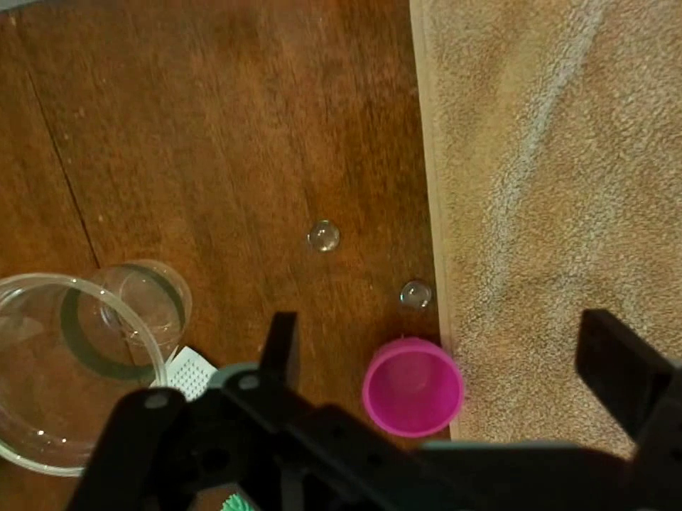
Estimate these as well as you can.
- What's the front-to-back distance from the spot at (580, 449) to the dark wooden table at (226, 162), relative to the camera? Use cm. Digits only.
= 21.3
- What's the front-to-back distance from the spot at (276, 358) to the spot at (416, 402), relative to the camera? Use cm. Digits only.
= 20.4
- What's the front-to-back distance from the spot at (606, 489) to the spot at (506, 196), relative to the camera? Use cm. Digits only.
= 21.9
